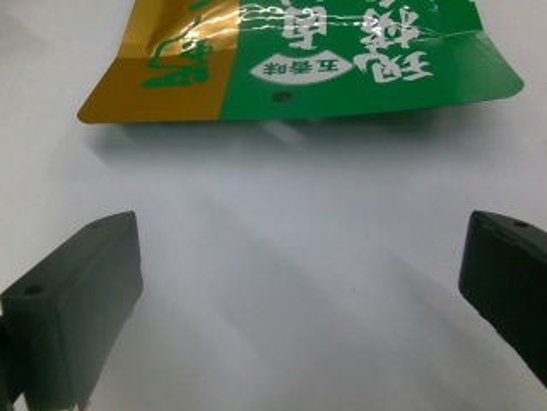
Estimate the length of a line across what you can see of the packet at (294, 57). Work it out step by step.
Physical size ≈ 16.5 cm
Endpoints: (114, 62), (498, 53)
Size in pixels = sqrt((498 - 114)^2 + (62 - 53)^2) = 384 px
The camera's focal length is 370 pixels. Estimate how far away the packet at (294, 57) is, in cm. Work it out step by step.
Distance = focal length * physical size / size in pixels = 370 * 16.5 / 384 = 15.9 cm
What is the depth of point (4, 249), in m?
0.14
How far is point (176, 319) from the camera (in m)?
0.12
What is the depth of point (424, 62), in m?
0.14
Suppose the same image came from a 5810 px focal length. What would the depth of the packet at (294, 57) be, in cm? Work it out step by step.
Distance = focal length * physical size / size in pixels = 5810 * 16.5 / 384 = 249.6 cm
